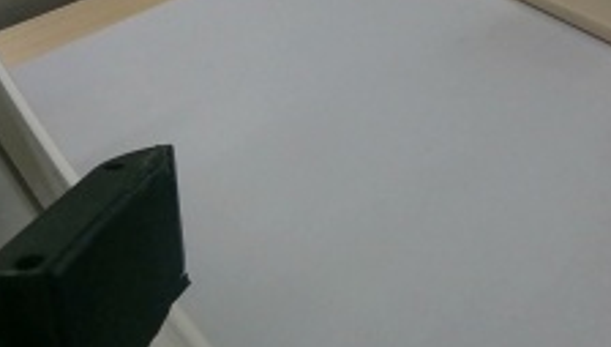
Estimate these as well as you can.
- From this vantage point, how far off is point (107, 107)?
- 33.3 cm
- From this vantage point, how far off is point (126, 102)?
- 33.4 cm
- From this vantage point, how far off is point (383, 200)?
- 26.1 cm
- From this vantage point, how far off is point (295, 329)?
- 22.0 cm
- From this vantage point, how far off is point (184, 214)?
- 26.8 cm
- From this vantage point, how far off is point (233, 64)?
- 35.4 cm
- So how far away from us is point (435, 304) in this picture?
- 22.0 cm
- How distant is point (295, 329) from point (233, 64)?
- 18.5 cm
